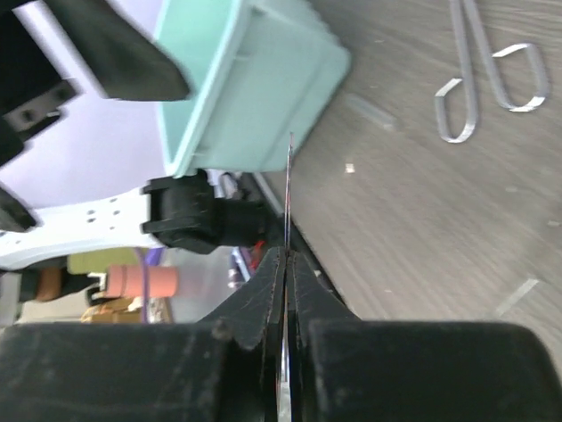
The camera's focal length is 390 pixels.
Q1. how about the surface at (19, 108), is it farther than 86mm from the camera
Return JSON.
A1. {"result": true}

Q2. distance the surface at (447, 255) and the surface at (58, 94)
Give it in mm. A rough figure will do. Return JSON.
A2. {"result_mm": 272}

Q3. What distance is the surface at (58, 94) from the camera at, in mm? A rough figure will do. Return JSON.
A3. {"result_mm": 201}

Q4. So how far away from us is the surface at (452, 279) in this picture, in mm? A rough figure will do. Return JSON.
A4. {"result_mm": 279}

